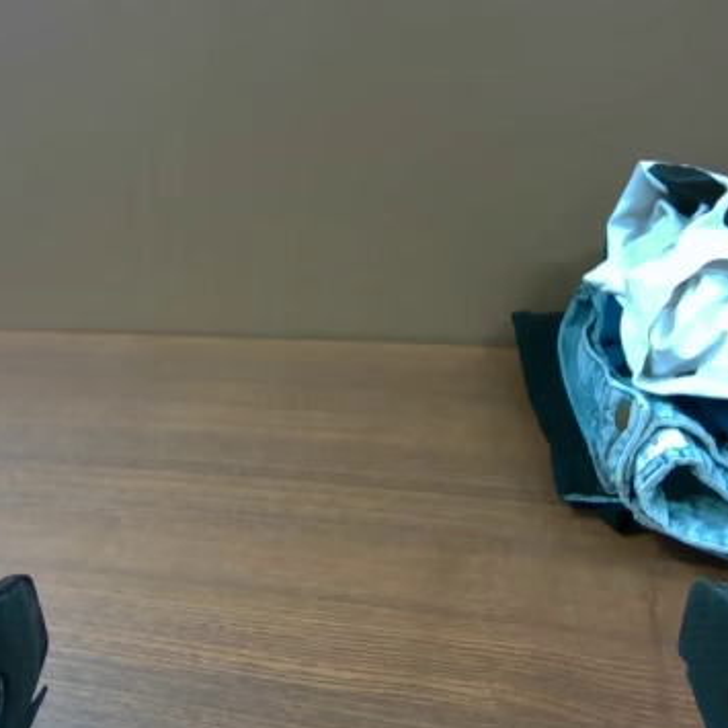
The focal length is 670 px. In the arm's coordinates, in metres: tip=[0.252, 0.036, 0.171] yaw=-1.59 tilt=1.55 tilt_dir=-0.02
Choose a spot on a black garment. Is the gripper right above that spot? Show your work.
Black garment: at (581, 493)
Spot straight below the gripper: below the picture
Offset right in the picture ≈ 0.116 m
Offset up in the picture ≈ 0.254 m
Picture right, in the arm's axes = (cos(yaw), sin(yaw)) = (cos(-1.59), sin(-1.59)) = (-0.019, -1.000)
Picture up, in the arm's axes = (-sin(yaw), cos(yaw)) = (1.000, -0.019)
Move = offset right × picture right + offset up × picture up = 0.116 × (-0.019, -1.000) + 0.254 × (1.000, -0.019) = (0.252, -0.121) m
Target = tip + move = (0.252, 0.036) + (0.252, -0.121) = (0.504, -0.085) m
Length of the move = √(0.252² + (-0.121)²) = 0.280 m
Lined up (within 0.02 m)? 0.280 ≥ 0.02, so no
